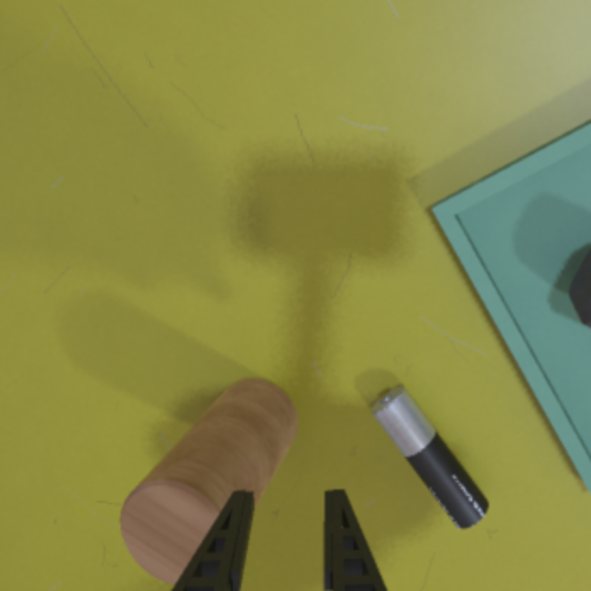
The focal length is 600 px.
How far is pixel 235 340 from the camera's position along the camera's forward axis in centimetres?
22.9

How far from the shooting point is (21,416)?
269 millimetres

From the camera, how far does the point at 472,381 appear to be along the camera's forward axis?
20.6 centimetres

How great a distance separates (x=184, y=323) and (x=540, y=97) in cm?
15.0

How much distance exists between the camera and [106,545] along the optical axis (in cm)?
27.5

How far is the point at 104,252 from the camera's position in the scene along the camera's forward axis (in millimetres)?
235

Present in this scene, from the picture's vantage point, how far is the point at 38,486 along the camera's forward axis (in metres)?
0.277

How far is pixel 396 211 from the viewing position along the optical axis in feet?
0.647

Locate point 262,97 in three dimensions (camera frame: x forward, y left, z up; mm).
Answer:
(199, 11, 68)

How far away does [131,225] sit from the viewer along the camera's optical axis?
8.98 inches

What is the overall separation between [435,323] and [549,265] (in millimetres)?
43

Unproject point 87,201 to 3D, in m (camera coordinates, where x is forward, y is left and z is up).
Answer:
(0.231, 0.078, 0.036)
